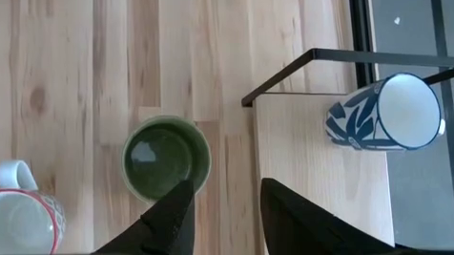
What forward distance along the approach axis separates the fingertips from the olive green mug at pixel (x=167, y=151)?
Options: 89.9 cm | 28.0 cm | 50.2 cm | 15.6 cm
28.0 cm
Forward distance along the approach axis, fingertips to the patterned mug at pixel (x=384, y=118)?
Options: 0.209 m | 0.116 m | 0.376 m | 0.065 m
0.209 m
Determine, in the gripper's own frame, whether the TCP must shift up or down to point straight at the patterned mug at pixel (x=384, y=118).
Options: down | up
down
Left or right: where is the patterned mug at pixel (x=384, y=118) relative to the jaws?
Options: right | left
right
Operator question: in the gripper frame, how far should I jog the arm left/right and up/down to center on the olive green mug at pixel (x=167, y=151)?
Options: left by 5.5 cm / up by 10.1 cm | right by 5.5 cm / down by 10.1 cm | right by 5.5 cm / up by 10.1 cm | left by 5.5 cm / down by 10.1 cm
left by 5.5 cm / down by 10.1 cm
